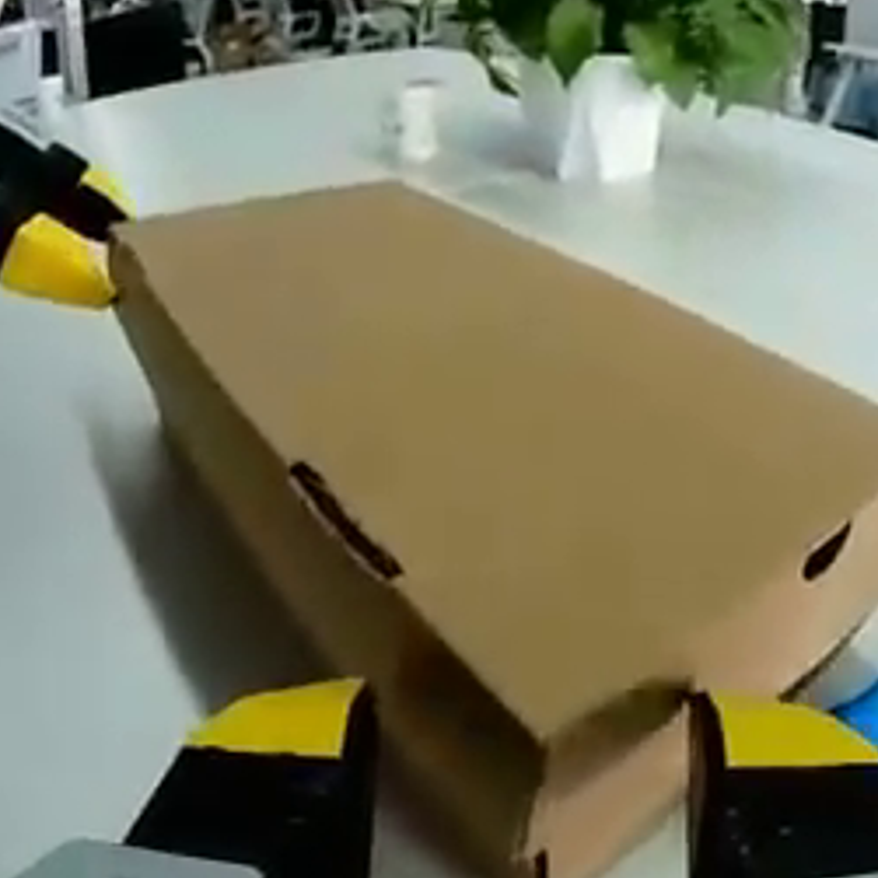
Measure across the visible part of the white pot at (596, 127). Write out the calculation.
Real size ≈ 13.5 cm
Edges: (526, 118), (662, 118)
Size in the image = 662 - 526 = 136 px
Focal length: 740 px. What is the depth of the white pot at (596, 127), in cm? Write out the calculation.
Distance from the camera = focal length × real size / size in the image = 740 × 13.5 / 136 = 73.5 cm
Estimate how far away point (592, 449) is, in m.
0.149
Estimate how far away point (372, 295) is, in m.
0.210
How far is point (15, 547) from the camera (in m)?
0.252
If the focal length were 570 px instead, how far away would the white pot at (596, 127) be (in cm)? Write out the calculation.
Distance from the camera = focal length × real size / size in the image = 570 × 13.5 / 136 = 56.6 cm
